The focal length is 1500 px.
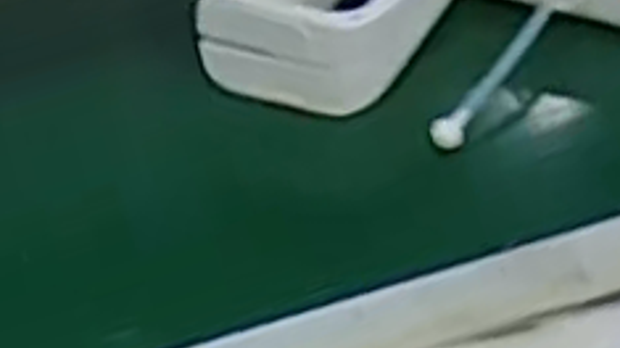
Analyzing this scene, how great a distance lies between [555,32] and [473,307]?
0.668 feet

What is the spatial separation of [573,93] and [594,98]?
0.045ft

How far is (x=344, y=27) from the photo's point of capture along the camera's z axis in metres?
0.710

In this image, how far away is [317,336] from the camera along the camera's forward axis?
0.609 metres

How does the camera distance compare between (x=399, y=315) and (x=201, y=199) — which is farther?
(x=201, y=199)

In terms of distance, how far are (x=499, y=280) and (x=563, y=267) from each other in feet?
0.096

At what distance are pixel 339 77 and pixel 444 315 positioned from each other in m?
0.152

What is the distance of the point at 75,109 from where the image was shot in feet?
2.517

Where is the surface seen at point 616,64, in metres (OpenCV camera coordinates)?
(0.162, -0.058, 0.784)

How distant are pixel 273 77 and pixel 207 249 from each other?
3.59 inches

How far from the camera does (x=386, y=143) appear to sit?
2.369 ft

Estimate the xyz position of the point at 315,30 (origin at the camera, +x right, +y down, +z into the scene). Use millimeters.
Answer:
(3, -68, 712)

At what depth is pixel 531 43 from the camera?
0.741 metres

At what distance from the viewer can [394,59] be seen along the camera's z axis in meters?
0.746

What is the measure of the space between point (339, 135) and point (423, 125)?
4.3 cm

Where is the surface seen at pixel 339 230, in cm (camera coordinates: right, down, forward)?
(1.4, 2.7, 72.9)

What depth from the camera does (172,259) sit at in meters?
0.750

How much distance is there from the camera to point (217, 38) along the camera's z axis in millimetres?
738

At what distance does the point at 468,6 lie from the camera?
0.796 meters

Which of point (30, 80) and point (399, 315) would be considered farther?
point (30, 80)

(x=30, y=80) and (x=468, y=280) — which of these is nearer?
(x=468, y=280)
